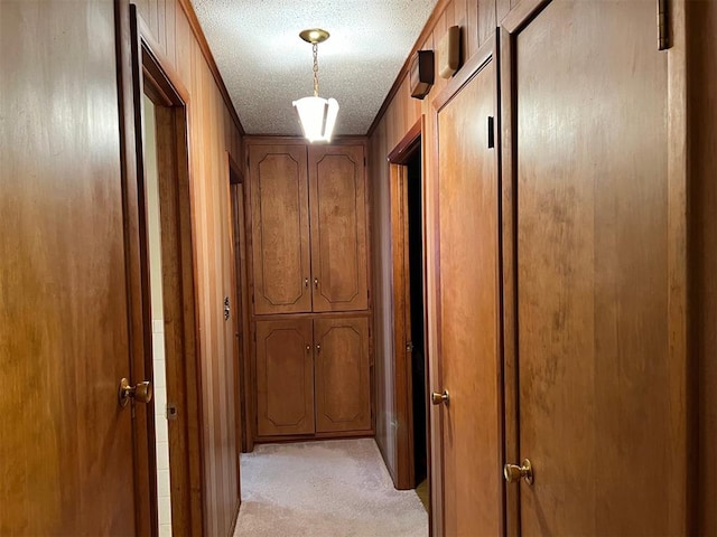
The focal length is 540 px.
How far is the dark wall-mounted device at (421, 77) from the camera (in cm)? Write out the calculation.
Opposite edges: (422, 50), (422, 99)
Real size ≈ 18.8 cm
Size in pixels = 99 − 50 = 49 px
Depth = focal length × real size / size in pixels = 540 × 18.8 / 49 = 207.2 cm
